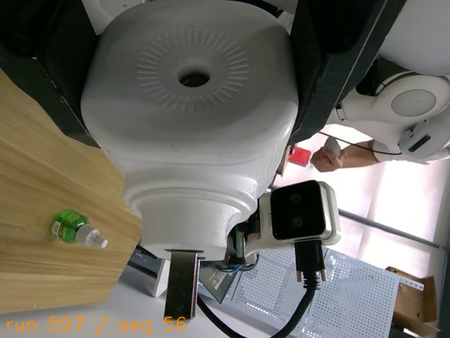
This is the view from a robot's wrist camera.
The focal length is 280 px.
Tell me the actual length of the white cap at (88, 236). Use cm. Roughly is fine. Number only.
5
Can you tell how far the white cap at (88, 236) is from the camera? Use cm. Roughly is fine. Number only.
40
